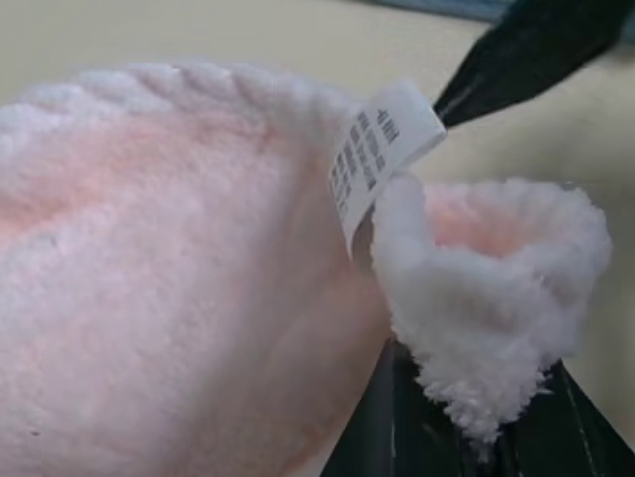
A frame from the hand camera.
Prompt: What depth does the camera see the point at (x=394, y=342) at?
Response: 74 mm

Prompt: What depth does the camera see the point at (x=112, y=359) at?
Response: 119 mm

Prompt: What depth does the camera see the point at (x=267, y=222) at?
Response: 128 mm

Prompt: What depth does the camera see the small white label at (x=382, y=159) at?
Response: 98 mm

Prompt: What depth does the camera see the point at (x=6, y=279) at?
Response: 124 mm

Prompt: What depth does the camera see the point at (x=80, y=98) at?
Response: 136 mm

